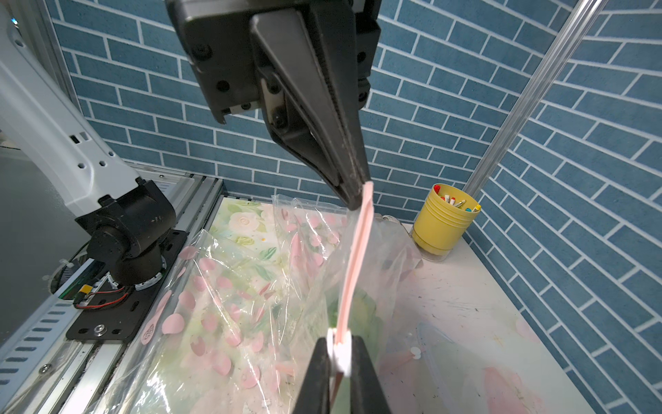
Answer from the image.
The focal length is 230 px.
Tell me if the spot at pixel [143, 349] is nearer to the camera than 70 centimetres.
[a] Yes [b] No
a
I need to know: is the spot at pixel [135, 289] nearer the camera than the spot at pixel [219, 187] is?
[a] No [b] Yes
b
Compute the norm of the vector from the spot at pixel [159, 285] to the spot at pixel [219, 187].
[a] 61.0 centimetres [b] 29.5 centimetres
b
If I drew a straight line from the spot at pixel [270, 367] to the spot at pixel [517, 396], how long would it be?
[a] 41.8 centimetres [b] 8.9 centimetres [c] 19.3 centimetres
a
